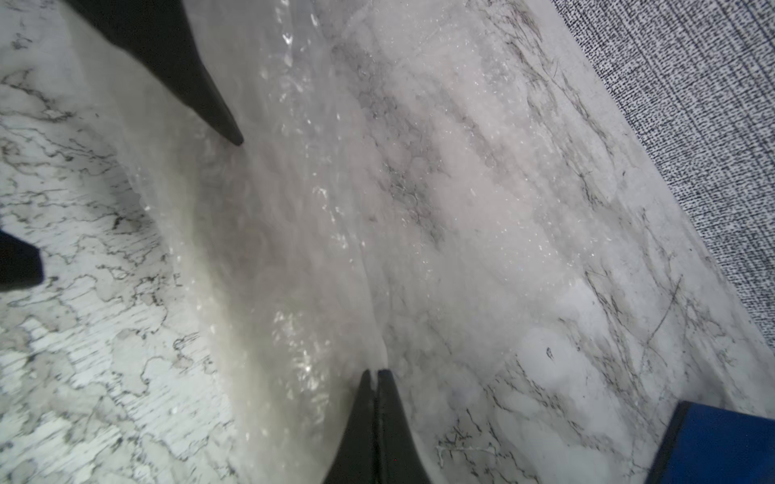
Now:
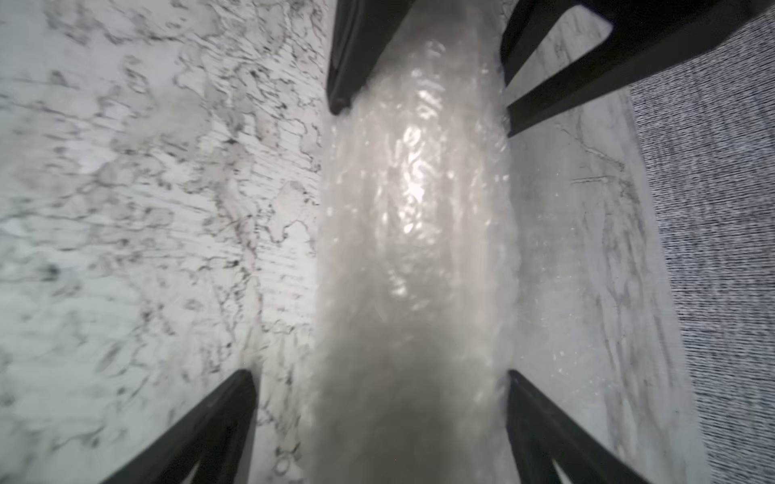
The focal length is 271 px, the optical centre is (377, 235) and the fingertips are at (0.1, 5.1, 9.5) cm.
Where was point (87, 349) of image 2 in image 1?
out of view
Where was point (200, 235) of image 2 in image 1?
[70, 451]
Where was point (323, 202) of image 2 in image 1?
[165, 321]
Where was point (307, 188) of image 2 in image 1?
[138, 326]
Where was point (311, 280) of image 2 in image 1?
[197, 391]
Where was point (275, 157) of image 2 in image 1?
[84, 330]
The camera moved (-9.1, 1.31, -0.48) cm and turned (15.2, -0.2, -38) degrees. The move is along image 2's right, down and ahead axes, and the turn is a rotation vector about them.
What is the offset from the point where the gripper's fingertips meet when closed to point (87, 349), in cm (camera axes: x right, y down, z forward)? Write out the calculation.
Same point in image 1: out of view, so can't triangulate
Depth ~ 8.2 cm
Right of the camera ~ -8.8 cm
Down from the camera ~ 3.2 cm
From the fingertips = (right, down, depth) - fingertips = (-8.8, 3.2, 8.2) - (0.1, 5.1, 9.5) = (-8.9, -1.9, -1.3) cm
If I closed now, would that point be between the fingertips? no
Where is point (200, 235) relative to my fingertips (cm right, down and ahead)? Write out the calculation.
Same point in image 1: (70, 451)
Lens distortion: small
Without the rotation = (70, 451) rotated by (-15.2, 0.2, 38) degrees = (-77, 284)
Disparity in x = -77 - 200 = -277 px
Pixels from centre = -77 - 377 = -454 px
Depth = (focal length * move right - pixels from centre * move ahead) / disparity = (271 * (-9.1) - (-454) * (-0.48)) / (-277) = (-2466.1 - 217.92) / (-277) = -2684.02 / (-277) = 9.7 cm
Right of the camera = (x - centre x) * depth / focal length = (200 - 377) * 9.7 / 271 = -6.3 cm
Down from the camera = (y - centre y) * depth / focal length = (235 - 235) * 9.7 / 271 = 0.0 cm
From the fingertips = (right, down, depth) - fingertips = (-6.3, 0.0, 9.7) - (0.1, 5.1, 9.5) = (-6.4, -5.1, 0.2) cm
If I closed now, would that point be between the fingertips? no
